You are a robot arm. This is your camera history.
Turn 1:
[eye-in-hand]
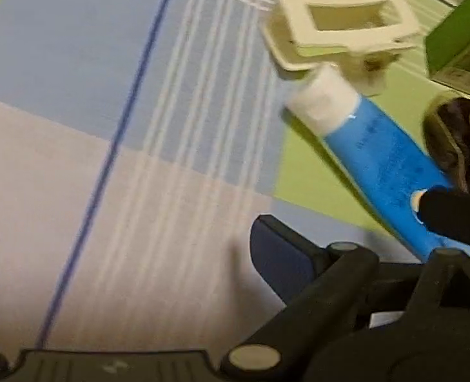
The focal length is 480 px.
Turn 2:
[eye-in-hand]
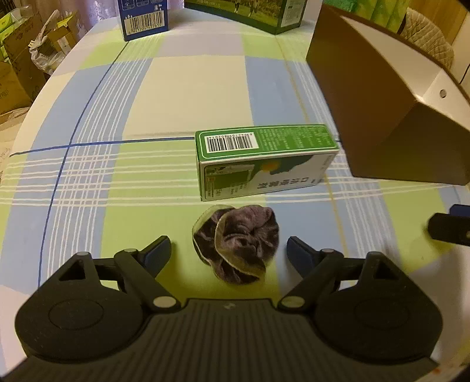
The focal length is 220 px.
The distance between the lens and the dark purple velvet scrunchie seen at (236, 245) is 134 mm.
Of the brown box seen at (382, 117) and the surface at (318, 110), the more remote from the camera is the surface at (318, 110).
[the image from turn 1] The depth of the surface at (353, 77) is 233 mm.
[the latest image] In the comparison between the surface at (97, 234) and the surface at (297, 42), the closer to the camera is the surface at (97, 234).
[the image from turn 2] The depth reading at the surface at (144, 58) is 292 mm.
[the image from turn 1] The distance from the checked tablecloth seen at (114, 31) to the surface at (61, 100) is 43 mm.
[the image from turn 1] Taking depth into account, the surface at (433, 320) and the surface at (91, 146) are 156 mm apart.
